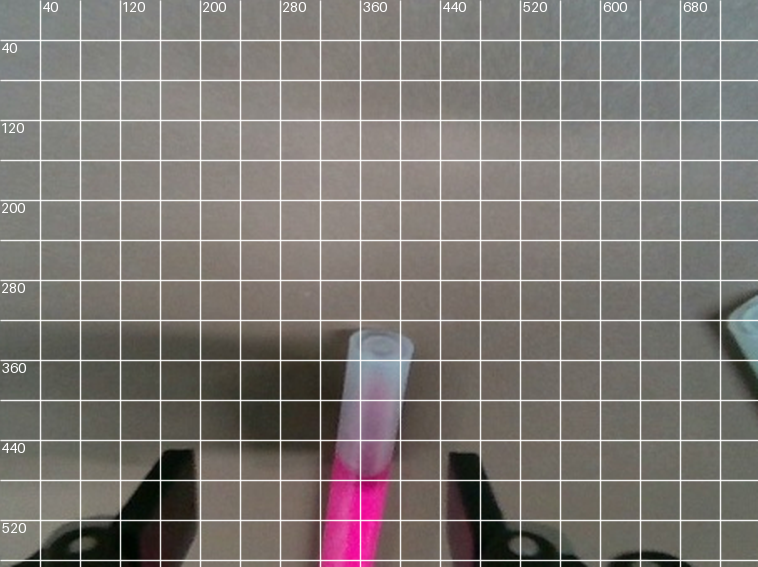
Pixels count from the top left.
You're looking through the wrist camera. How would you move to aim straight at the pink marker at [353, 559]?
I'd say 0.8 cm right and 2.2 cm down.
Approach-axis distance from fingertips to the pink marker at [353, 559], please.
That'd be 1.4 cm.
